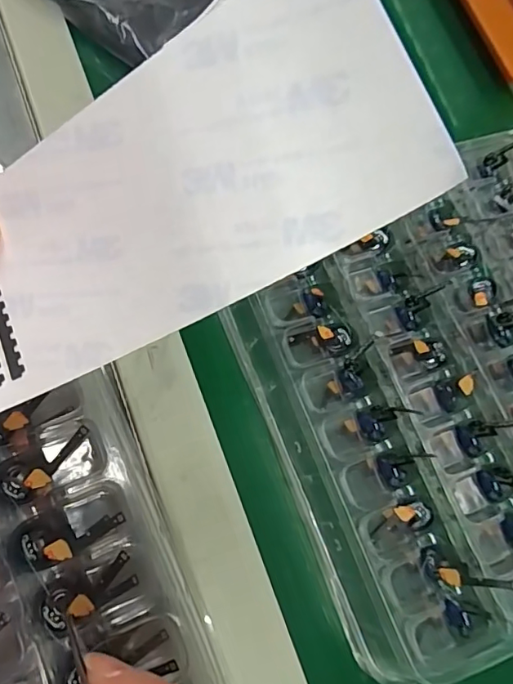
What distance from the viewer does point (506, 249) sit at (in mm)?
343

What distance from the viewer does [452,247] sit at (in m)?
0.33

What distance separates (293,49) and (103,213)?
0.06 metres

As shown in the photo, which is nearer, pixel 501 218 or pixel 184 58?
pixel 184 58

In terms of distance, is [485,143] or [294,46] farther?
[485,143]

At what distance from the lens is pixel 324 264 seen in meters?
0.30

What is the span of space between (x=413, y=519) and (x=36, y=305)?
0.22 metres

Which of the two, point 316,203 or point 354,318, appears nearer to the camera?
point 316,203

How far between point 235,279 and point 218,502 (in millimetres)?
176

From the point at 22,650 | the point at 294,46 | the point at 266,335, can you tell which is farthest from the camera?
the point at 266,335

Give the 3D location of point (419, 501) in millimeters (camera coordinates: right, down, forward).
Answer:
(77, 80, 275)

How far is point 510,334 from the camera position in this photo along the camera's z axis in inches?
12.73

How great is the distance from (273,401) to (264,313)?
48mm

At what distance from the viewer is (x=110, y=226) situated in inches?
5.04

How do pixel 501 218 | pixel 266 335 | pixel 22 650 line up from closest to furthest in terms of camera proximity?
pixel 22 650 → pixel 266 335 → pixel 501 218

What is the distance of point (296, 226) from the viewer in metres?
0.12

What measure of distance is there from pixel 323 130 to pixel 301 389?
0.18 meters

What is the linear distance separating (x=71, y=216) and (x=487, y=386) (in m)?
0.25

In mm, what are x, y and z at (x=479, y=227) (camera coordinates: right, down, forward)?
(126, -68, 340)

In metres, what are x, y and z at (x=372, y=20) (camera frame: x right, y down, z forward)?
(0.021, -0.065, 0.112)

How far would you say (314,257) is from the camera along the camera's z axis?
120mm

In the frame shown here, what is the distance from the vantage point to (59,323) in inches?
5.03

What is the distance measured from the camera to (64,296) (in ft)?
0.42
